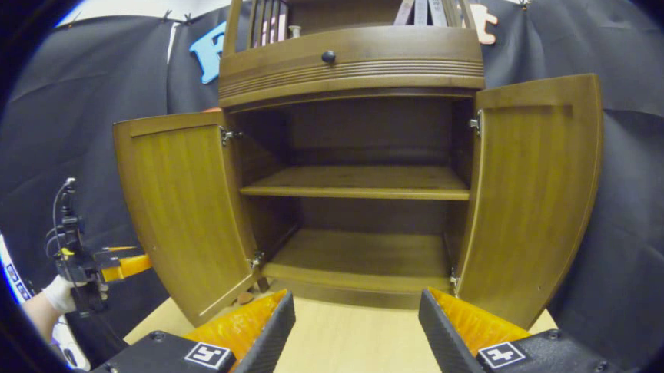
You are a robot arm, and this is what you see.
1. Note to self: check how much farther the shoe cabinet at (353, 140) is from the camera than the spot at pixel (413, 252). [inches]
4.9 in
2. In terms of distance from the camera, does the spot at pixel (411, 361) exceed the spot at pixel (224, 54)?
no
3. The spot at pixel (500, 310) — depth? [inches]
10.3 in
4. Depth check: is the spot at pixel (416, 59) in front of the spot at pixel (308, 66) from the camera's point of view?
yes
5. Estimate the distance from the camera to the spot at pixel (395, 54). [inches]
15.1 in
